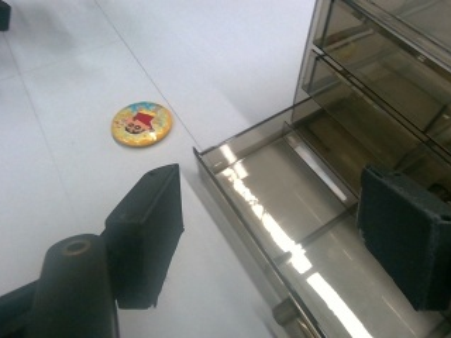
the round yellow cartoon badge seen at x=141, y=126 physical width: 4.3 cm.
depth to the round yellow cartoon badge seen at x=141, y=126: 22.3 cm.
